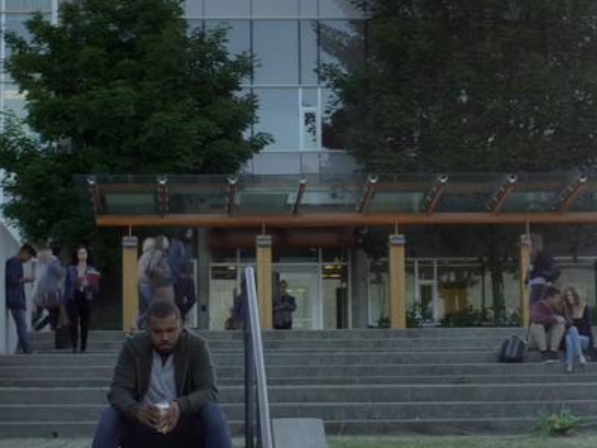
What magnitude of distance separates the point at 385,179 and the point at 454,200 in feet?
4.48

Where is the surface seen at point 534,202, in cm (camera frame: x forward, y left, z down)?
(3062, -417, -39)

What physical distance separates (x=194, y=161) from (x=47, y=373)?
14.9m

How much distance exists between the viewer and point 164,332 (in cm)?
960

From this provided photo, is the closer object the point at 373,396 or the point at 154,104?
the point at 373,396

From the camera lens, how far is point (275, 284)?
41.1 meters

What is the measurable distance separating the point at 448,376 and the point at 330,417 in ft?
10.7

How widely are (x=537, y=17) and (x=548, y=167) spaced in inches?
141

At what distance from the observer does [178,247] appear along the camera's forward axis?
860 inches

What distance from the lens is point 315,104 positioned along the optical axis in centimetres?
4280

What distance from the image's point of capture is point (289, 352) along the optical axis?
2255 centimetres

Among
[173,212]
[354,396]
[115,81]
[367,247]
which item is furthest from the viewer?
[367,247]

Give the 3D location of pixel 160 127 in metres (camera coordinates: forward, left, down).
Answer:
(34.16, 2.74, -1.92)

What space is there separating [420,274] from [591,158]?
572 cm

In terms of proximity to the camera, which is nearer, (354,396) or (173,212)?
(354,396)

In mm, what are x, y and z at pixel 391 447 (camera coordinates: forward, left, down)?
(13186, -708, 1698)

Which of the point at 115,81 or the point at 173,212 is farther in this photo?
the point at 115,81

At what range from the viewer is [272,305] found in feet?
109

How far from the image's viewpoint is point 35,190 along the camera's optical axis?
34.8m

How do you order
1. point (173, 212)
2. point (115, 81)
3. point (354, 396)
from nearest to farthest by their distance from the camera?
point (354, 396), point (173, 212), point (115, 81)

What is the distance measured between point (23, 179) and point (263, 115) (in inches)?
368

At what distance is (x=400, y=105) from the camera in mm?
39787

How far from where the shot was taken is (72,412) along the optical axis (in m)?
17.7
